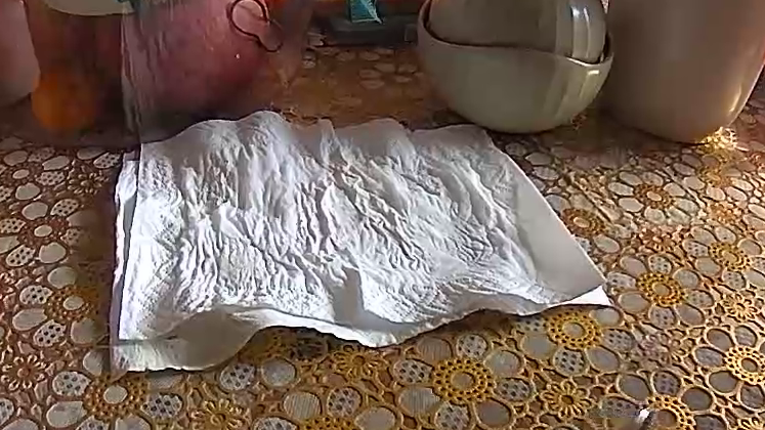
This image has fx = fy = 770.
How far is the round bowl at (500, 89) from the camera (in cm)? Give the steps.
Actual span ~ 8.3 cm
Edge pixels: (418, 57), (597, 96)
Span in the image = sqrt((597 - 418)**2 + (96 - 57)**2) = 183 px
Distance from the camera = focal length * actual span / span in the image = 770 * 8.3 / 183 = 34.9 cm
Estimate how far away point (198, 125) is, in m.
0.315
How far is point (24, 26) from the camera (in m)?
0.281
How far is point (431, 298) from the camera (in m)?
0.259
